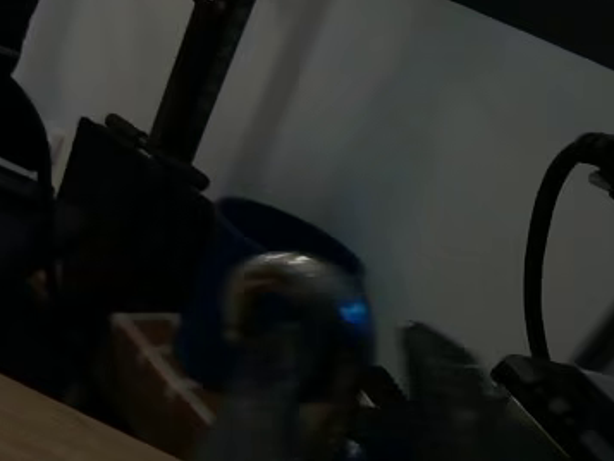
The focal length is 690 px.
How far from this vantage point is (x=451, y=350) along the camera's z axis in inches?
3.89

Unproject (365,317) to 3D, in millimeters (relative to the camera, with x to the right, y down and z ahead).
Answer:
(9, 13, 105)

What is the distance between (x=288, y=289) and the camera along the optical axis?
0.10 m

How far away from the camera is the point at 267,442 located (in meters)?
0.08

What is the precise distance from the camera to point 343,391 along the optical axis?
101 mm

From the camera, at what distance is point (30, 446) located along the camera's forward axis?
0.34m

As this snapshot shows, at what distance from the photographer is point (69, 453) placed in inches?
13.82

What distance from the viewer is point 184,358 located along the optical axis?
1.19m

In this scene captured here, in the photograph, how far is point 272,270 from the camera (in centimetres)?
10.7

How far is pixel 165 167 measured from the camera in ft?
4.11

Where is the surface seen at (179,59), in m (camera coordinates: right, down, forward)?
(-0.224, -0.300, 1.225)

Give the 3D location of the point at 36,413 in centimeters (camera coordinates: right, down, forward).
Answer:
(-14.7, 10.0, 36.8)
